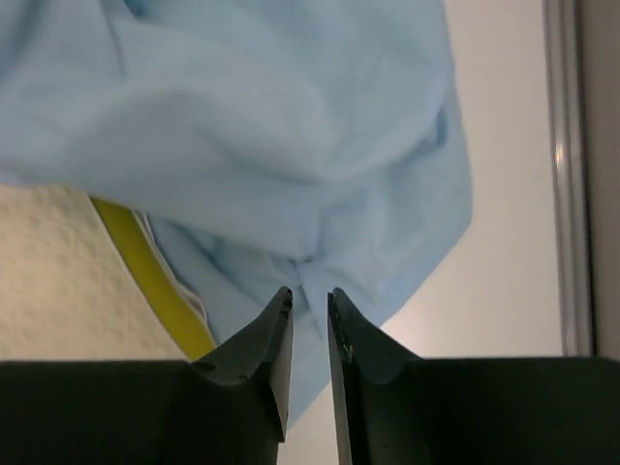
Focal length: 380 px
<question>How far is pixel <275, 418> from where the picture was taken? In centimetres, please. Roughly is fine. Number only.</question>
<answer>7</answer>
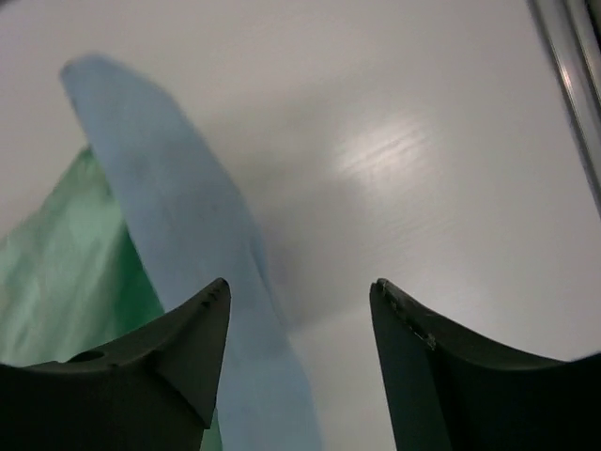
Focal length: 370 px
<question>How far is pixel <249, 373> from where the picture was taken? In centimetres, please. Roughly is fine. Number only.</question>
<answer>28</answer>
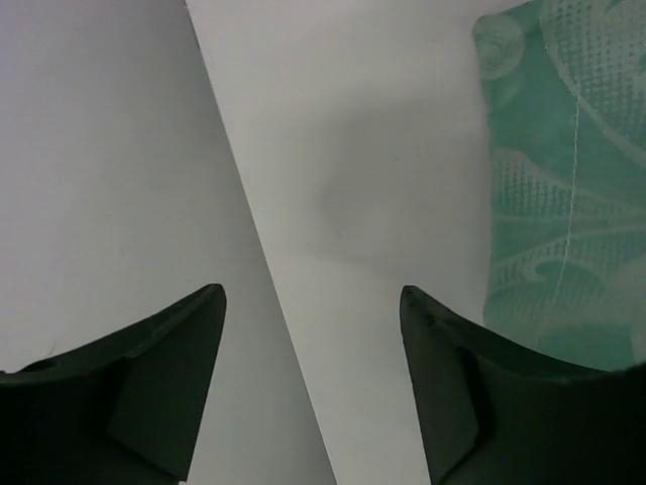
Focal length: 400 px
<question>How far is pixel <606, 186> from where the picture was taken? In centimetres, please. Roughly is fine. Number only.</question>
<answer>14</answer>
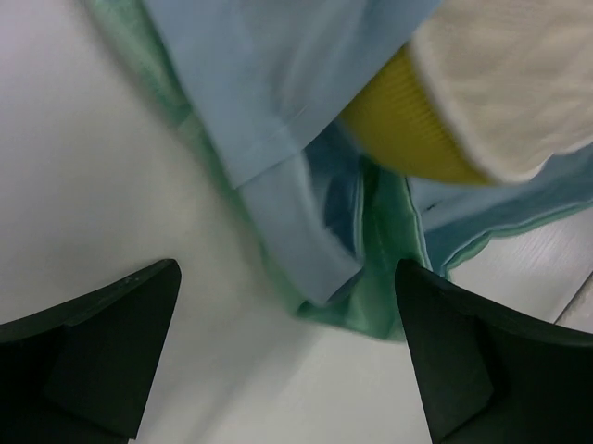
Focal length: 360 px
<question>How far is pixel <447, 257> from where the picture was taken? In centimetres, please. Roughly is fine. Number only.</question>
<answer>18</answer>
